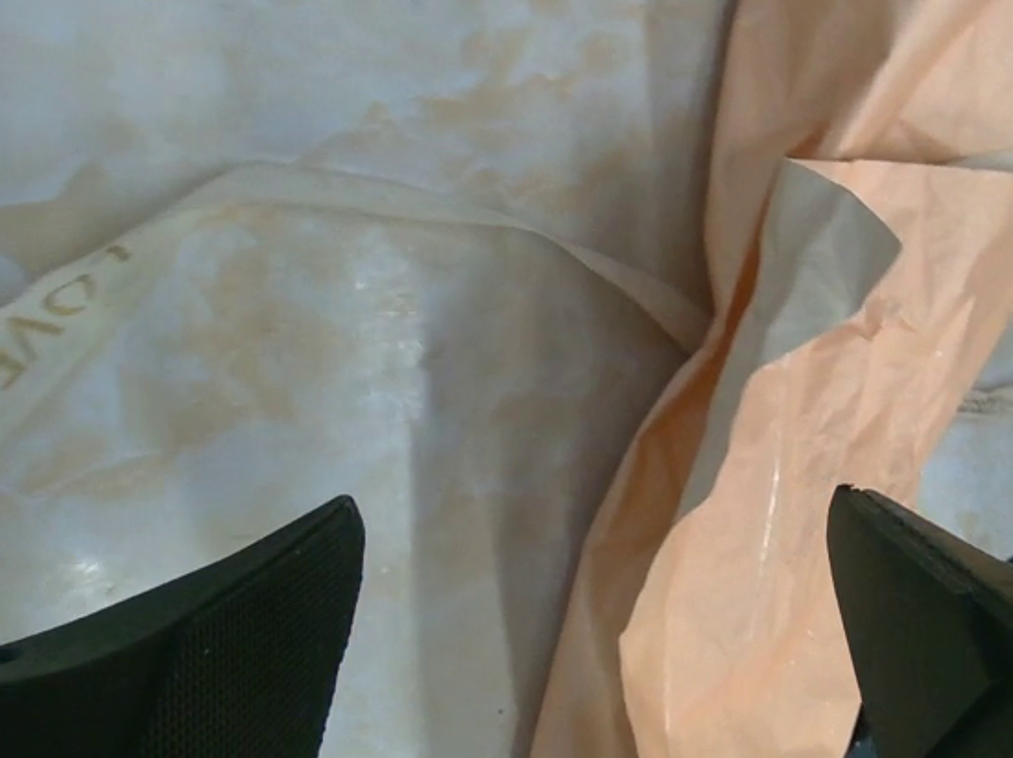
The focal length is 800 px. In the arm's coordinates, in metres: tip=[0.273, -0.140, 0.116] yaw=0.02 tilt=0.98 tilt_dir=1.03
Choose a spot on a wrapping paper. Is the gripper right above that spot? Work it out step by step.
Wrapping paper: pixel (893, 61)
Where the gripper would land: (384, 450)
Gap right in the image: about 0.128 m
Gap up in the image: about 0.114 m
Image right, in the arm's axes = (cos(yaw), sin(yaw)) = (cos(0.02), sin(0.02)) = (1.000, 0.020)
Image up, in the arm's axes = (-sin(yaw), cos(yaw)) = (-0.020, 1.000)
Move = gap right * image right + gap up * image up = 0.128 * (1.000, 0.020) + 0.114 * (-0.020, 1.000) = (0.126, 0.117) m
New position = tip + move = (0.273, -0.140) + (0.126, 0.117) = (0.399, -0.023) m
Distance to move = sqrt(0.126^2 + 0.117^2) = 0.172 m
Lined up (within 0.02 m)? 0.172 >= 0.02, so no
